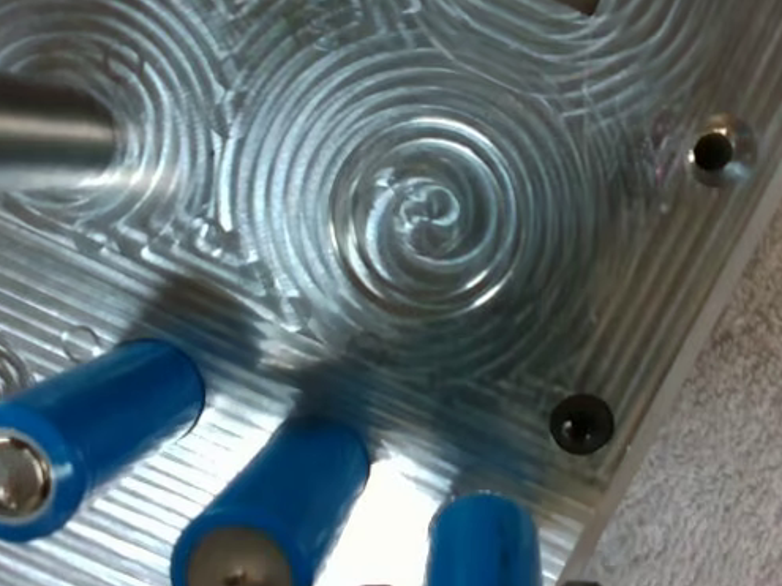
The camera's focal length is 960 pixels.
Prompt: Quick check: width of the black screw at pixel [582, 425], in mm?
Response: 10 mm.

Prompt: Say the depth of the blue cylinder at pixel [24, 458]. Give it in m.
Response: 0.119 m.

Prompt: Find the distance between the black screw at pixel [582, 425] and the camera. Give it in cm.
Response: 16.0 cm.

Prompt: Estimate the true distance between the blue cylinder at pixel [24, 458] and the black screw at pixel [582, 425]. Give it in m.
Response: 0.085 m.

